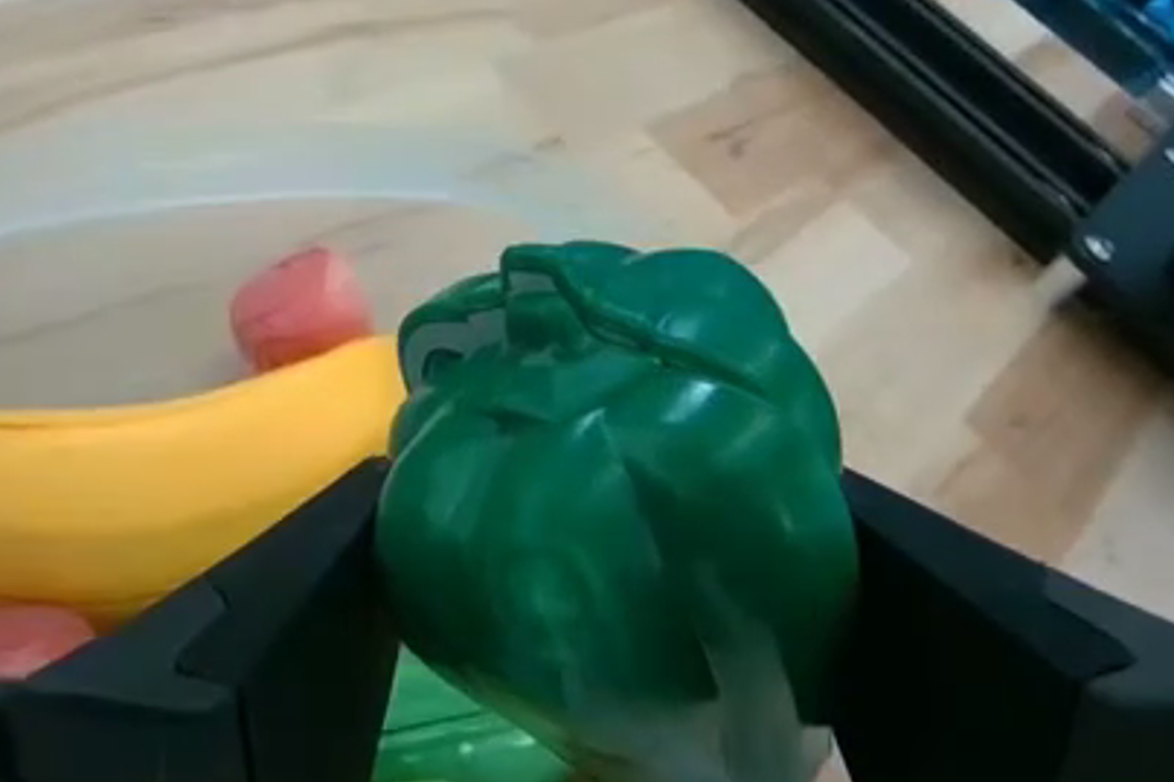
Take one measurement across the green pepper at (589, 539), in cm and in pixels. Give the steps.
True size ≈ 4.2 cm
Opposite edges: (379, 522), (854, 561)
Apparent size = √((854 − 379)² + (561 − 522)²) = 477 px
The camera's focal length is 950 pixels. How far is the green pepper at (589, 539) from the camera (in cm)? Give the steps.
Depth = focal length × true size ÷ apparent size = 950 × 4.2 ÷ 477 = 8.4 cm
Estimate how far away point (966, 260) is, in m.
0.33
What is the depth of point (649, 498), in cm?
7.8
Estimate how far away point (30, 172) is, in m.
0.22
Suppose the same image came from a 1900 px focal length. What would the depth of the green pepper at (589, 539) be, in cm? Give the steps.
Depth = focal length × true size ÷ apparent size = 1900 × 4.2 ÷ 477 = 16.7 cm
